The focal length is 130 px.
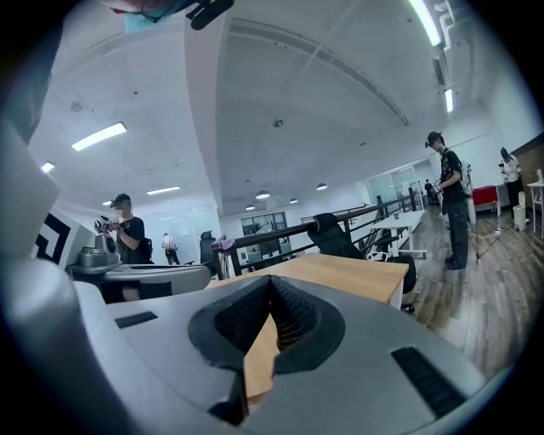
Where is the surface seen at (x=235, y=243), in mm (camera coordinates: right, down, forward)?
(-307, 238, 983)

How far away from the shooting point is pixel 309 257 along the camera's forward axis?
100.6 cm

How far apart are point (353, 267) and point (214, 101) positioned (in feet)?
5.192

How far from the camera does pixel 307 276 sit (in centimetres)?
67.8

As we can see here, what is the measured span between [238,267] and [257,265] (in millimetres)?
177

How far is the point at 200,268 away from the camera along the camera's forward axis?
0.112 metres

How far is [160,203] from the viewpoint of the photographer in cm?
411.0

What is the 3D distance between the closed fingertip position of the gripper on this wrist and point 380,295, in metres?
0.529

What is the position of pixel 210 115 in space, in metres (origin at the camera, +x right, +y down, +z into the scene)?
(-0.585, -0.915, 0.942)

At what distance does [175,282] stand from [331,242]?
4.020 ft

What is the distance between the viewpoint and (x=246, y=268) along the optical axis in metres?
1.088

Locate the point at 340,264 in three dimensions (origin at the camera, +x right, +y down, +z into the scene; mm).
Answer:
(424, 324, 726)

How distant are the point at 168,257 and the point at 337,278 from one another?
5467 mm

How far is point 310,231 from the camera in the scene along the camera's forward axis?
1136 millimetres

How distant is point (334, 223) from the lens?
4.137 ft

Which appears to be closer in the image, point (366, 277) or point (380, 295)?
point (380, 295)

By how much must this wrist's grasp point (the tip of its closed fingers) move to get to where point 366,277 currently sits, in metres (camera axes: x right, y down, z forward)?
(0.448, 0.249, 0.383)

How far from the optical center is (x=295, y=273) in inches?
29.61

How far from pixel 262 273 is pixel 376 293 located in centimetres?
70.1

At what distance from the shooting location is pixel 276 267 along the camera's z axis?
945mm
